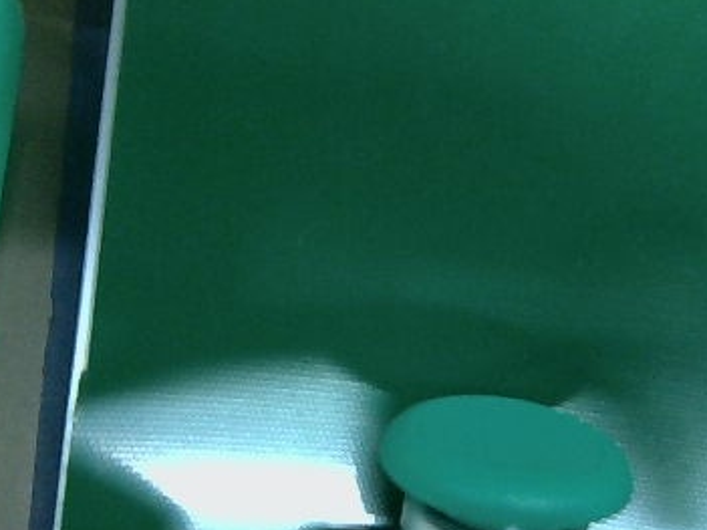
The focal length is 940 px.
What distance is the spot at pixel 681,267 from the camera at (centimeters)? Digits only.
15.1
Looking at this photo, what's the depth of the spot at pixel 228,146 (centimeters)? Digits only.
14.4
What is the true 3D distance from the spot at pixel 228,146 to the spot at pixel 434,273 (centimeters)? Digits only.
3.7
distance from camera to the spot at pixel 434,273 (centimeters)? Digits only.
14.9
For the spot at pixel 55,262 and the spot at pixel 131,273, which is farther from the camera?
spot at pixel 55,262
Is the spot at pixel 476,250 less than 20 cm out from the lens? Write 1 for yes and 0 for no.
1
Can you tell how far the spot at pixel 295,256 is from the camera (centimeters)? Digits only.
14.8
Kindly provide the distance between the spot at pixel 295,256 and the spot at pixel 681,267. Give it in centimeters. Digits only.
6.3
